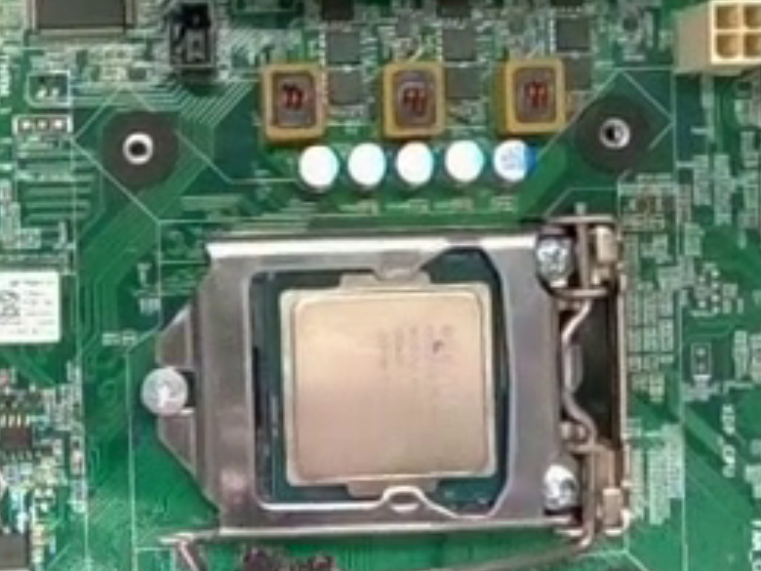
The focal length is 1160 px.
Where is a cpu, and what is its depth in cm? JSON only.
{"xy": [390, 387], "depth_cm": 17.8}
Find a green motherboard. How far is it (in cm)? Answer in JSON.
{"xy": [683, 484], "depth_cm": 18.5}
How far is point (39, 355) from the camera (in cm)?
18.2
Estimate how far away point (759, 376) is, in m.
0.185
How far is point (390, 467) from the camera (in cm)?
17.9
